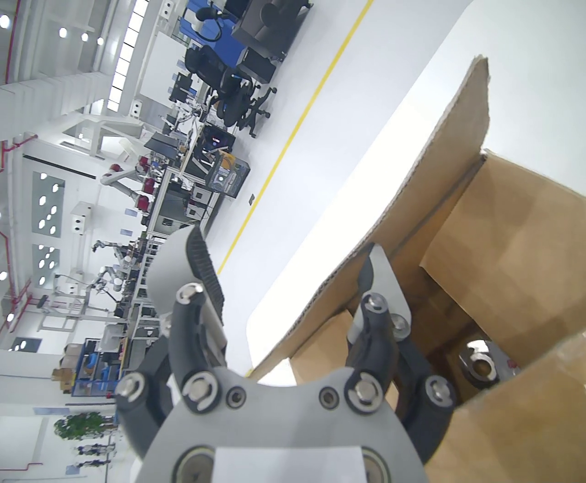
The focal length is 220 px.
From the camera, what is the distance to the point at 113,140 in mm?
5645

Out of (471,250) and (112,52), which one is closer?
(471,250)

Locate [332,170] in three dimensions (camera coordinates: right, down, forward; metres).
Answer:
(0.333, -0.498, 1.491)

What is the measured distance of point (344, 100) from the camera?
1558 mm

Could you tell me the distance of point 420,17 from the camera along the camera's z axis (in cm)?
117.0

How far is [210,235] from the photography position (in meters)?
3.346

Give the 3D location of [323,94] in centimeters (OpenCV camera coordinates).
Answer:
(33.6, -124.8, 180.1)

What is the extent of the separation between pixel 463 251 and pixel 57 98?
7.565 metres

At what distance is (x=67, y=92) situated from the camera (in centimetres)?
458.8

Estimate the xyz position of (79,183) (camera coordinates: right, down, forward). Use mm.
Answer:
(-5267, -1532, 5340)

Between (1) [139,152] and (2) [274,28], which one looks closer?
(2) [274,28]

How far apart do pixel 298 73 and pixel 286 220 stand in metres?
1.697

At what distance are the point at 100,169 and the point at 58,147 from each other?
101.8cm

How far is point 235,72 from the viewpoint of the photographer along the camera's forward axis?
2.408 metres

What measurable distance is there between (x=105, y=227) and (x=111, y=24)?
16.235ft

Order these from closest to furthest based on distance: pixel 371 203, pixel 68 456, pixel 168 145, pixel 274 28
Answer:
pixel 371 203 → pixel 274 28 → pixel 168 145 → pixel 68 456

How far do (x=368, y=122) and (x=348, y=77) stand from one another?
0.566 metres

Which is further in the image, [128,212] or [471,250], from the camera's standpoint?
[128,212]

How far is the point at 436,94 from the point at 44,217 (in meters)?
7.702

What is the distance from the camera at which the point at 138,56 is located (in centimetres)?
519.6

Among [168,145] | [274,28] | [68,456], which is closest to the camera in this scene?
[274,28]

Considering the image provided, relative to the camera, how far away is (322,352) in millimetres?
240

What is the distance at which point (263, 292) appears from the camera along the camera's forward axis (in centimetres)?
179.2
